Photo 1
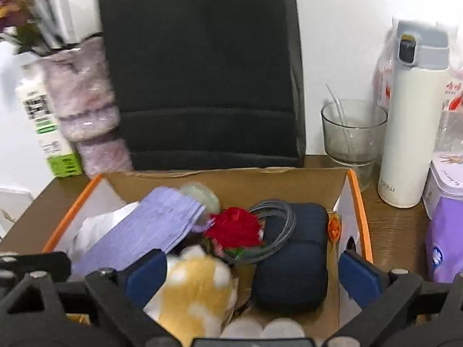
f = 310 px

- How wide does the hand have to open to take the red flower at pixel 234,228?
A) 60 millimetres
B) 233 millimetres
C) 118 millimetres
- A) 60 millimetres
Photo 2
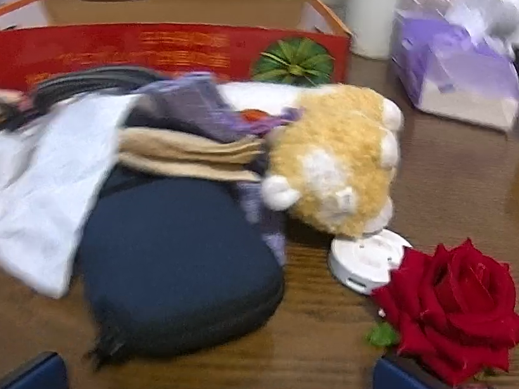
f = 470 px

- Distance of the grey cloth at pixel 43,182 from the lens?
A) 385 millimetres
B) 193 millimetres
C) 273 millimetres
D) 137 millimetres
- B) 193 millimetres
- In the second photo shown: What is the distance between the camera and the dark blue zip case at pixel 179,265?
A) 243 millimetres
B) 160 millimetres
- B) 160 millimetres
